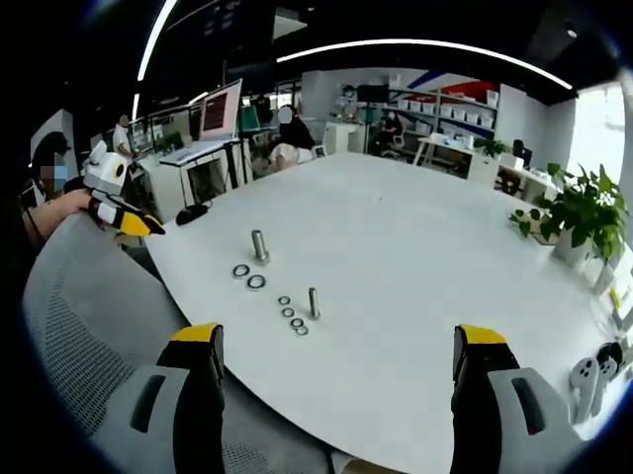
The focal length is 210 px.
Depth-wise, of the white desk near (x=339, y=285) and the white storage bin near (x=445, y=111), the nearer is the white desk.
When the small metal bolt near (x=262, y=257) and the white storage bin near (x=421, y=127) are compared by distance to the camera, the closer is the small metal bolt.
